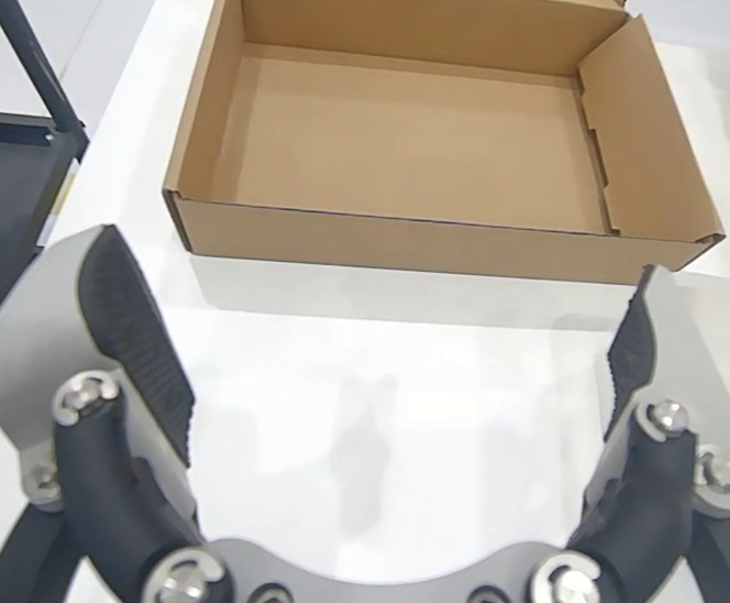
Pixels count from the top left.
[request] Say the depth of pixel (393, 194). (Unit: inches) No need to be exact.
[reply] Approx. 15 in.
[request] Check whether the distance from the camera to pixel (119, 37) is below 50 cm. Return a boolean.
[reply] False
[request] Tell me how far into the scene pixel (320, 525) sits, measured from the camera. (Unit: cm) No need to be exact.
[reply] Approx. 28 cm.
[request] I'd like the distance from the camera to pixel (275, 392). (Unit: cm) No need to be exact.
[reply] Approx. 31 cm.
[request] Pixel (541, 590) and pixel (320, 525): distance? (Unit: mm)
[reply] Approx. 237 mm.
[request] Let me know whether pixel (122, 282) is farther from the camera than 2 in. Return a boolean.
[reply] True
